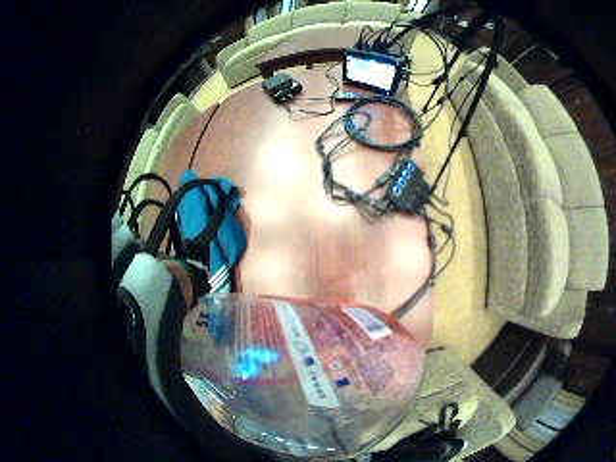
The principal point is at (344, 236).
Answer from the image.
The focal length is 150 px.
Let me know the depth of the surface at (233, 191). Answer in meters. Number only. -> 0.233
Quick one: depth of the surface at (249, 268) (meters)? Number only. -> 0.236
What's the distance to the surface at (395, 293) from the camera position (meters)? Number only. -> 0.237
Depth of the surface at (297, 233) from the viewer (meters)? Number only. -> 0.241
